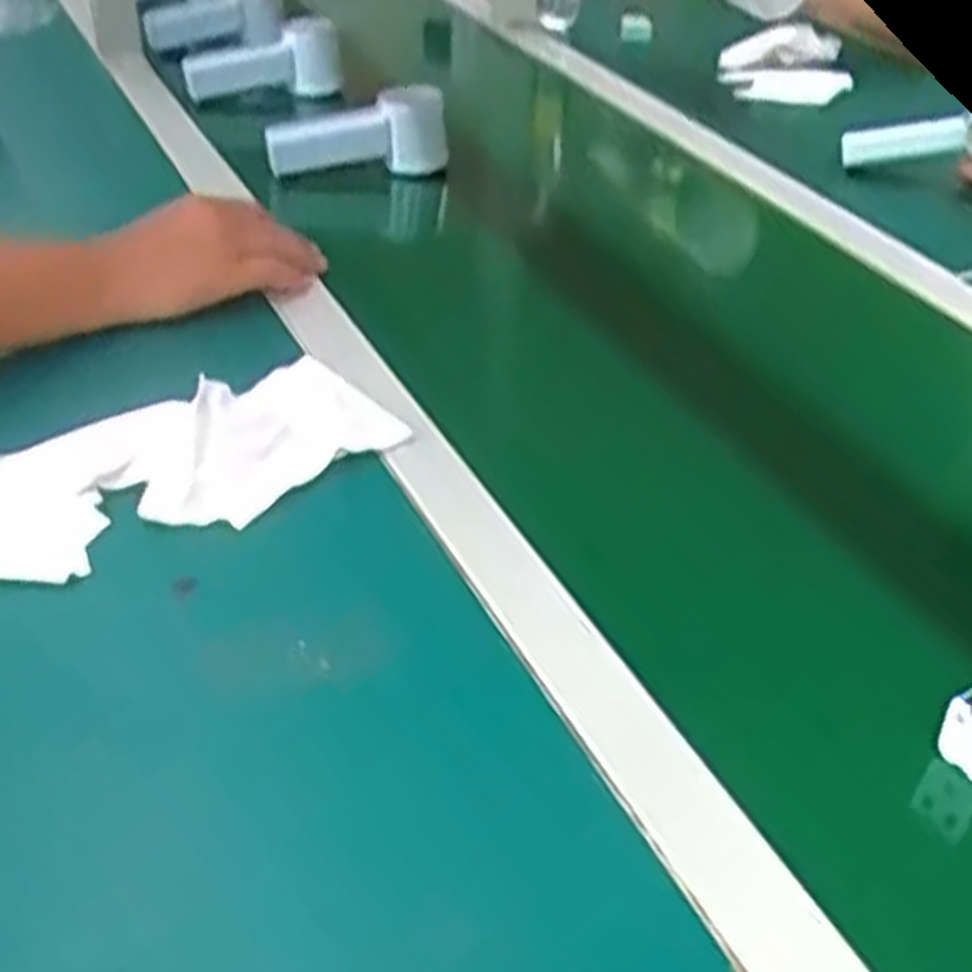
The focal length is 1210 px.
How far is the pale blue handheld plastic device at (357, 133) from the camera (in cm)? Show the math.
Opposite edges: (265, 146), (445, 128)
Actual size ~ 15.7 cm
Size in pixels = sqrt((445 - 265)**2 + (146 - 128)**2) = 181 px
Depth = focal length * actual size / size in pixels = 1210 * 15.7 / 181 = 105.0 cm
